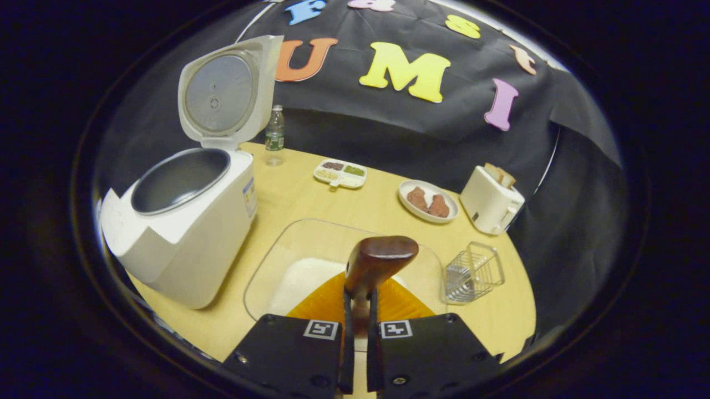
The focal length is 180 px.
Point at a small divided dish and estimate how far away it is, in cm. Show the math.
Location: (336, 172)
Edges: (314, 169), (365, 179)
Size in pixels = sqrt((365 - 314)**2 + (179 - 169)**2) = 52 px
Physical size ~ 16.6 cm
Depth = focal length * physical size / size in pixels = 180 * 16.6 / 52 = 57.5 cm
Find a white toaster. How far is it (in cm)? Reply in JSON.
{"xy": [491, 201], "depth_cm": 40.6}
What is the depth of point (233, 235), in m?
0.222
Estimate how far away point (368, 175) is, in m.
0.608
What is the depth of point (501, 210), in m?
0.389
